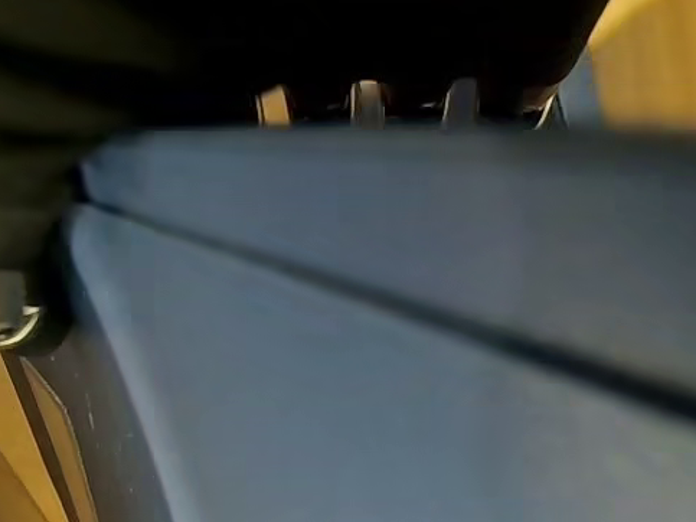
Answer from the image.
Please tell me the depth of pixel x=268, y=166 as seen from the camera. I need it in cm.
About 7.4 centimeters
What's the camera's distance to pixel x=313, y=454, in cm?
About 8.7 centimeters
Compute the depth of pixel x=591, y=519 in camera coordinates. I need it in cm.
About 7.4 centimeters
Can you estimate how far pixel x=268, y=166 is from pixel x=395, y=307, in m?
About 0.031 meters
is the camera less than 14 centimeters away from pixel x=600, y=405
Yes
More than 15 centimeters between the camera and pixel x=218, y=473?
No
